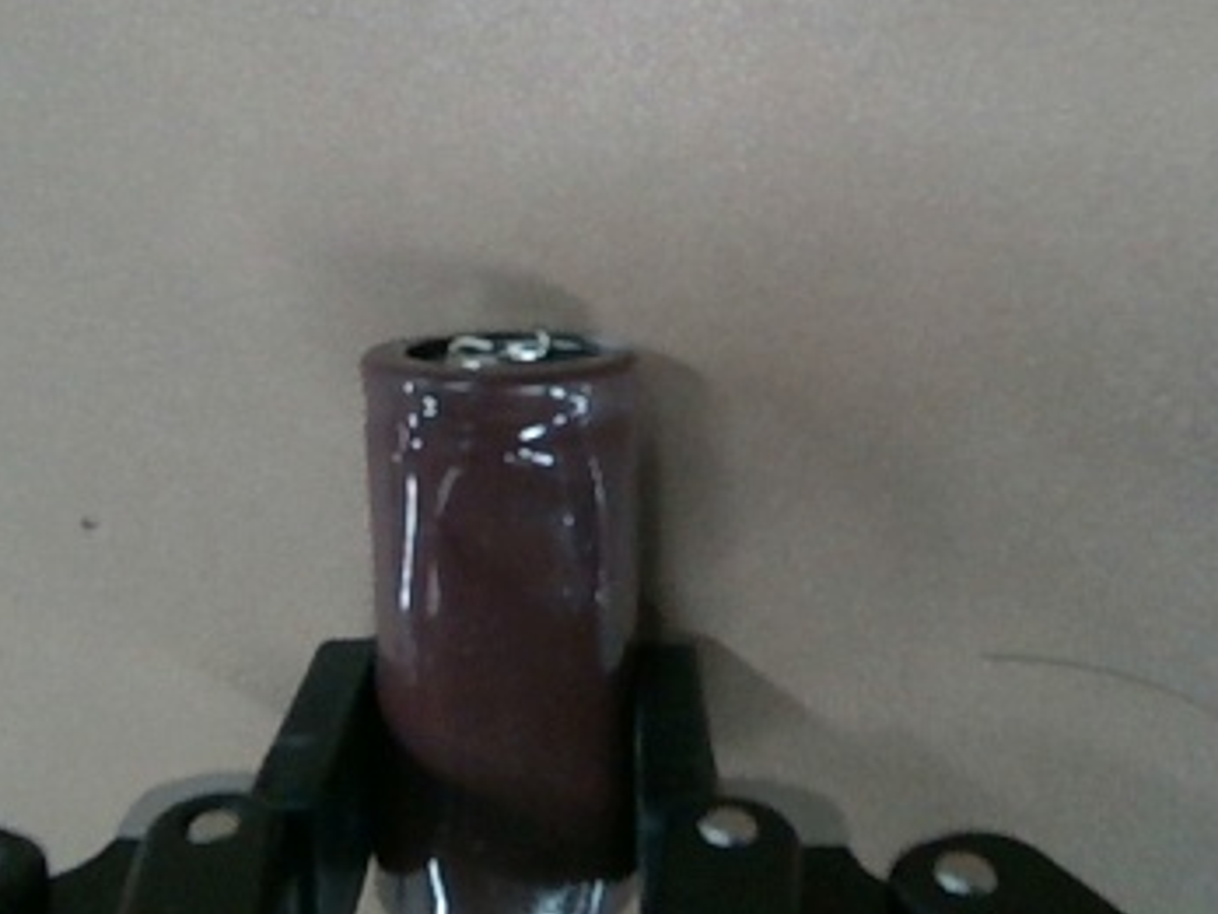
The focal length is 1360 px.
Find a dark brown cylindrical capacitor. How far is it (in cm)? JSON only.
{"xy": [502, 435], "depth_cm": 13.6}
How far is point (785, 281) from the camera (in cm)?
15.5
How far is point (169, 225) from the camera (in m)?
0.17
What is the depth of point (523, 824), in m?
0.14
